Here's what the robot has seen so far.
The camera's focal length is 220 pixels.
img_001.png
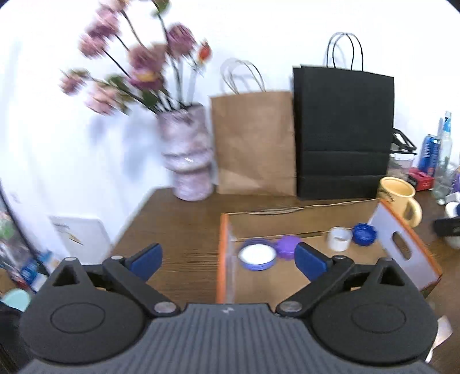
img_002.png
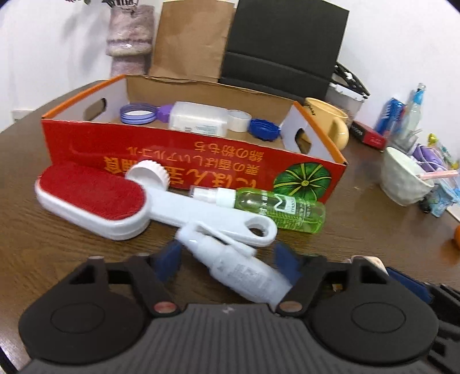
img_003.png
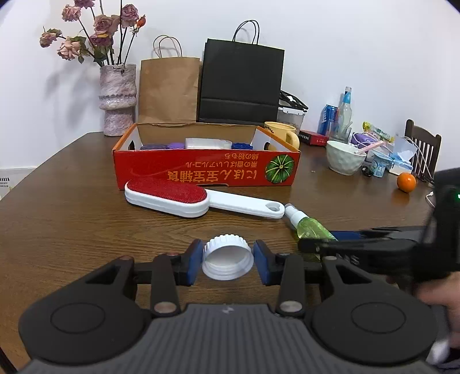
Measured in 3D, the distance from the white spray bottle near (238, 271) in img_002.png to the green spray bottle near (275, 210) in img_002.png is 7.8 cm.
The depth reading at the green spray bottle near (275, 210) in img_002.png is 18.7 cm.
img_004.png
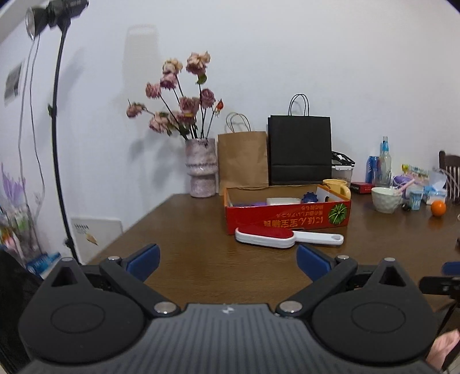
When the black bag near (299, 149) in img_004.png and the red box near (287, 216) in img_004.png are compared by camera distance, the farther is the black bag.
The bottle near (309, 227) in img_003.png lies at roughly 24.2 cm from the camera.
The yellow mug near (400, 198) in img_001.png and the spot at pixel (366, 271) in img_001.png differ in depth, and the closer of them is the spot at pixel (366, 271) in img_001.png.
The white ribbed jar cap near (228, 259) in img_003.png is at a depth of 15.5 cm.
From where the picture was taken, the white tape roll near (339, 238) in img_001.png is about 35.9 cm away.
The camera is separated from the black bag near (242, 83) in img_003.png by 61.3 cm.
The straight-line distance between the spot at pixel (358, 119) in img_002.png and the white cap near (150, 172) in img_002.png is 65.6 cm.
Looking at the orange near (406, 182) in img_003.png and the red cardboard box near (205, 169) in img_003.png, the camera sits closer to the red cardboard box.
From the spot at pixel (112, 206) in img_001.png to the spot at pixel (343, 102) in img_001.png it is 86.1 cm.
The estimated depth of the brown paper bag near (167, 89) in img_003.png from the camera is 62.8 cm.
